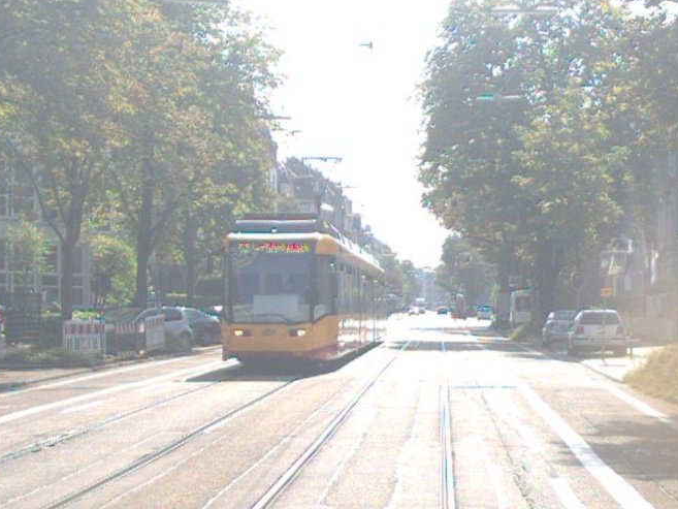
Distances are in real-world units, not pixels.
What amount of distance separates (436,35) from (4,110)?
35.1 m

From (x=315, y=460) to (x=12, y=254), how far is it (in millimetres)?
56278

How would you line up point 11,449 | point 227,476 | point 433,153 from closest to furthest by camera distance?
point 227,476, point 11,449, point 433,153

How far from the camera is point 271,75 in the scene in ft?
220

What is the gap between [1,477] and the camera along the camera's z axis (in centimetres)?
1456

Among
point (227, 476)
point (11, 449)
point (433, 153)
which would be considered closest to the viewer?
point (227, 476)

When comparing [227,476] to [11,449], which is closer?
[227,476]

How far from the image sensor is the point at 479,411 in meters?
23.1

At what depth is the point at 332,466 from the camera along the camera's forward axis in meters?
15.7

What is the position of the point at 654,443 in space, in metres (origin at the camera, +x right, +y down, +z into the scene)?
(3.56, 2.03, 18.53)

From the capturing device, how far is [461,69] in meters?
75.2

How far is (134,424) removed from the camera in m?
21.0

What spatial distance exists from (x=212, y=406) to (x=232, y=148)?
4377 cm

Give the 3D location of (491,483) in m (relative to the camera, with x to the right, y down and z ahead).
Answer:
(1.28, 1.83, 13.90)

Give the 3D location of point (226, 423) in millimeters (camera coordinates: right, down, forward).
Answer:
(-1399, 2017, 21040)

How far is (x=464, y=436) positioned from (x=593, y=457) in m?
2.51

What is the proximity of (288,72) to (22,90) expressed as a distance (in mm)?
25070

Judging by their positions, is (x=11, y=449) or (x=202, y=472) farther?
(x=11, y=449)

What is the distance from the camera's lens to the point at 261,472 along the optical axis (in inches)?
589

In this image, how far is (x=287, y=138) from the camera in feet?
218

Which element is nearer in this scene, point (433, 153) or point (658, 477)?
point (658, 477)

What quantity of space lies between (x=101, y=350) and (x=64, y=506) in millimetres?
33651

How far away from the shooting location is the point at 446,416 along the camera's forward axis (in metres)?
22.6
